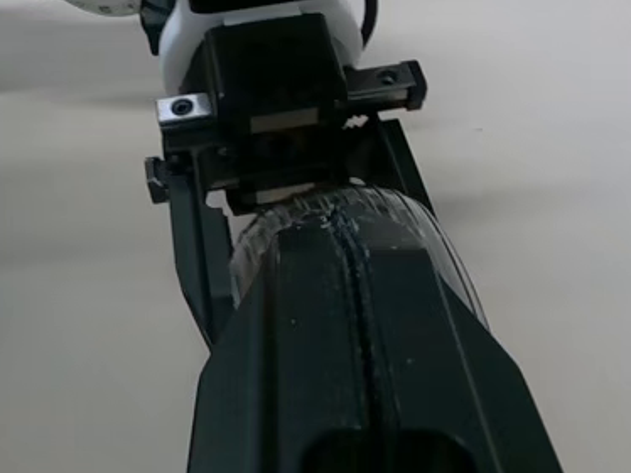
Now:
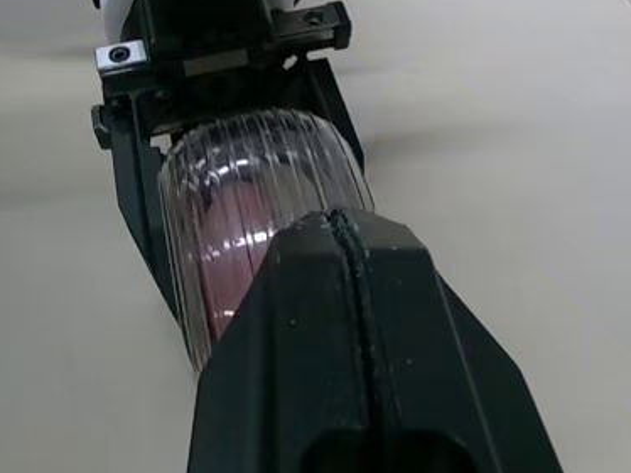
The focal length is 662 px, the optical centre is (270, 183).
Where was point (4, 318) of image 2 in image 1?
[55, 385]
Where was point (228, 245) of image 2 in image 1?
hidden
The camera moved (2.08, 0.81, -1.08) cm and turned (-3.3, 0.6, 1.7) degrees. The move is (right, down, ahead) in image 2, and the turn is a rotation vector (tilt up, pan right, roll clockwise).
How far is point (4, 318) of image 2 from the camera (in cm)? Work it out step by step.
Match in image 1: (55, 385)
Lens distortion: small
With the camera's turn undone = (55, 385) rotated by (3.3, -0.6, -1.7) degrees = (56, 351)
Parallax in x = 56 - 4 = 52 px
Pixels from centre = 56 - 270 = -214 px
Depth = (focal length · move right - pixels from centre · move ahead) / parallax = (662 · 2.08 - (-214) · (-1.08)) / 52 = (1376.96 - 231.12) / 52 = 1145.84 / 52 = 22.0 cm
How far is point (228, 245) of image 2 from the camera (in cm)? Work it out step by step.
Match in image 1: hidden, so can't triangulate
Estimated depth ≈ 13.7 cm
